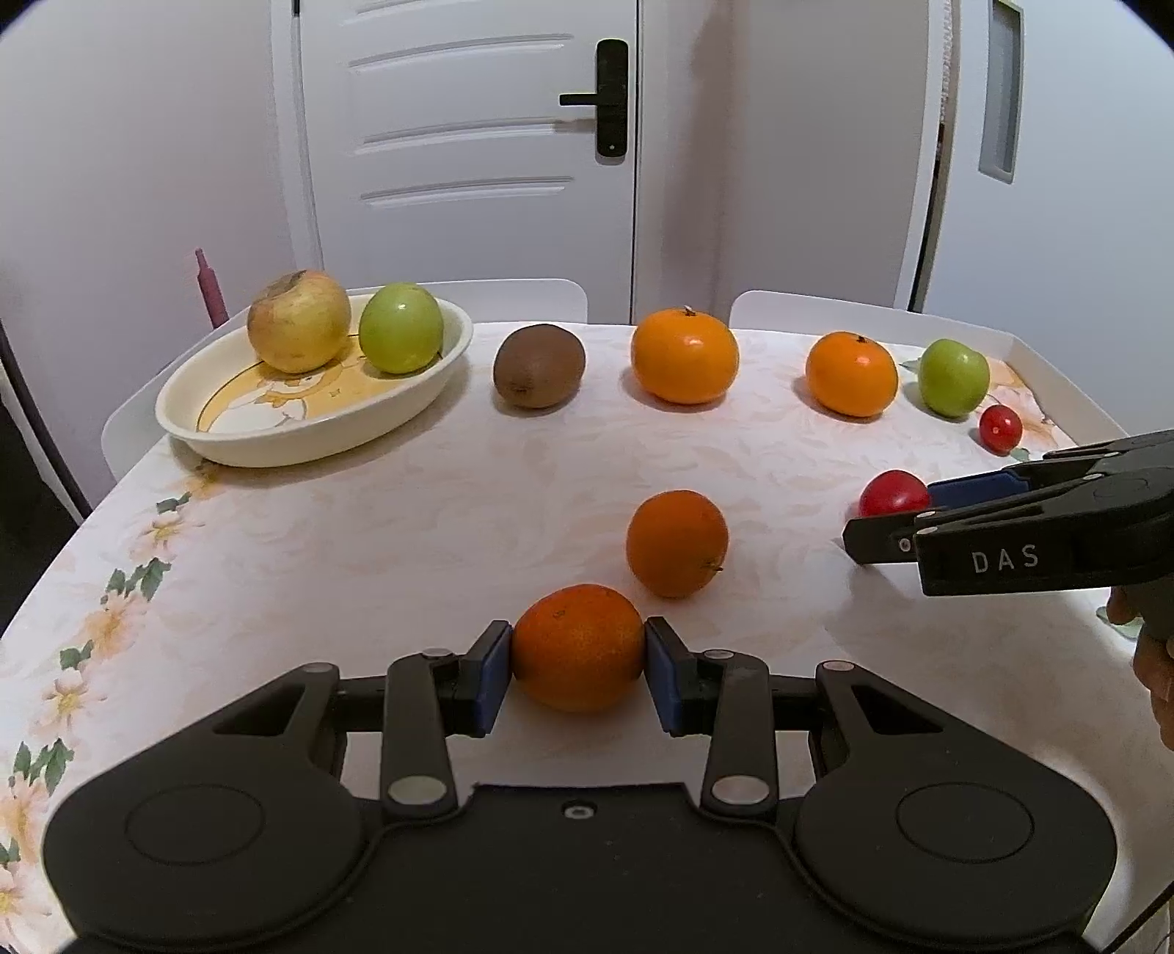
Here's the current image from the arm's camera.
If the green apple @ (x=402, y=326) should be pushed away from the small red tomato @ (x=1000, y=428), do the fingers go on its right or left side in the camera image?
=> right
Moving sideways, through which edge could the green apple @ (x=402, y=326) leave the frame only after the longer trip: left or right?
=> right
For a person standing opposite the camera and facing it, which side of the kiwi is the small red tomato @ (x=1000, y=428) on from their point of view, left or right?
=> left
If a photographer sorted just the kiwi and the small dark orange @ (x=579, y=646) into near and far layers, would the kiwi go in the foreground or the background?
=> the background
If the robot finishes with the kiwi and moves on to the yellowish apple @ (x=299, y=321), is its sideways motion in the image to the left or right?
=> left
